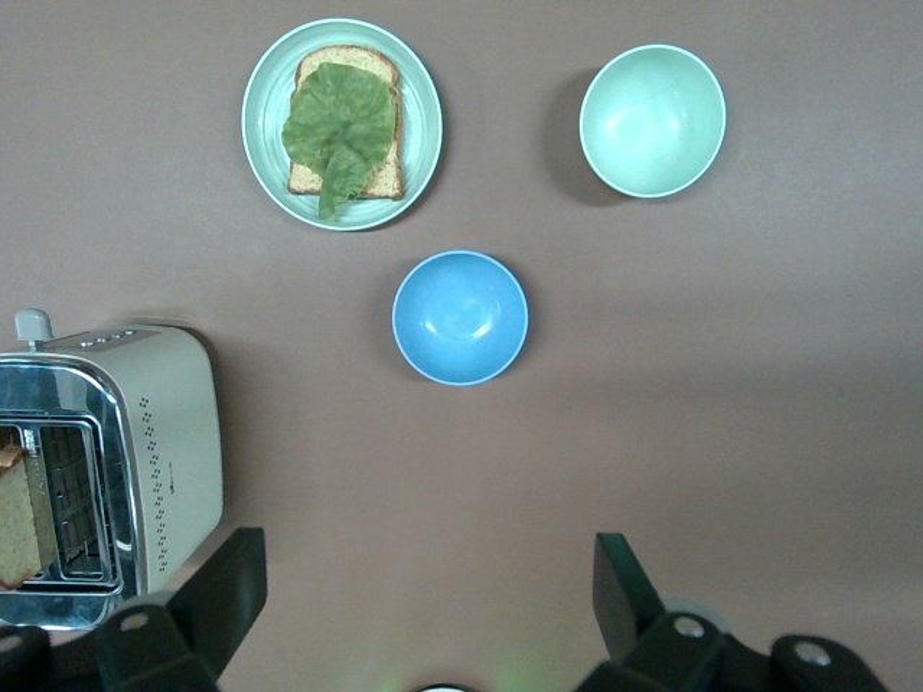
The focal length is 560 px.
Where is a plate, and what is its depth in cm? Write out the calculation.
Pixel: (270, 85)
Opposite edges: (241, 124), (442, 124)
Apparent size = 442 - 241 = 201 px
Physical size: about 20.0 cm
Distance from the camera = focal length * physical size / apparent size = 560 * 20.0 / 201 = 55.7 cm
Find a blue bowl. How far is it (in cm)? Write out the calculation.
Pixel: (459, 316)
Opposite edges: (392, 318), (527, 318)
Apparent size = 527 - 392 = 135 px
Physical size: about 13.5 cm
Distance from the camera = focal length * physical size / apparent size = 560 * 13.5 / 135 = 56.0 cm
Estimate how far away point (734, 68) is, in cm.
55.5
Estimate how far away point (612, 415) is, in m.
0.629
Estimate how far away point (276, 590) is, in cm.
68.2
